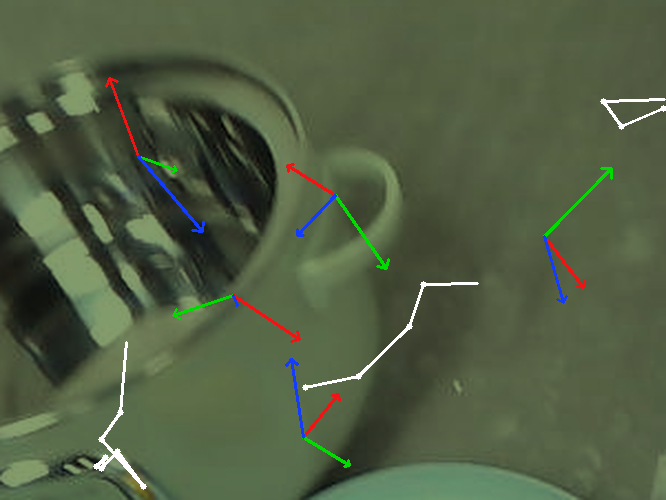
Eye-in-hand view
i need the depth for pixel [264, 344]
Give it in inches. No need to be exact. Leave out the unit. 15
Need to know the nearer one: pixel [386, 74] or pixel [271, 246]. pixel [271, 246]
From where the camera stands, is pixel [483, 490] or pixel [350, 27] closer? pixel [483, 490]
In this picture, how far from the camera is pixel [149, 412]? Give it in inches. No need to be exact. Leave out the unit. 14
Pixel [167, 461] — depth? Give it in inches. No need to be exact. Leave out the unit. 15
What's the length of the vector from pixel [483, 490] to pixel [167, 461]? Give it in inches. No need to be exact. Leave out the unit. 5
